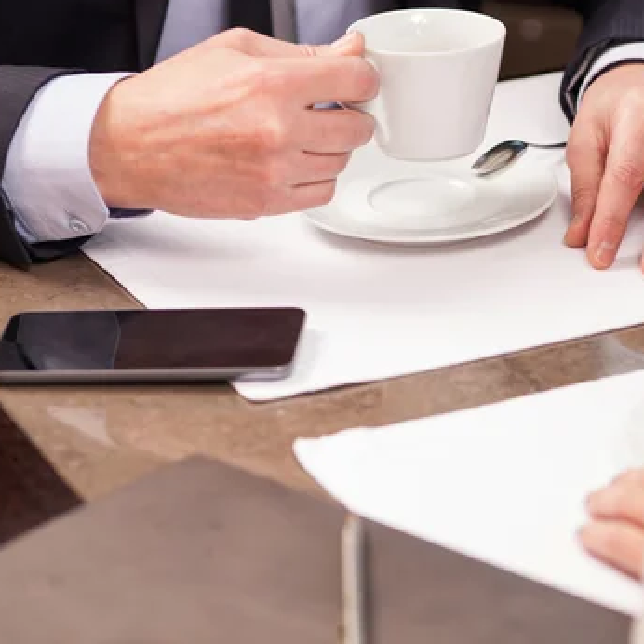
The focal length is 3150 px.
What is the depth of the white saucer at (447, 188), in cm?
165.6
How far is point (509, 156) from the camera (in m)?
1.701
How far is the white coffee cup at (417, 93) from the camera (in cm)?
158.1
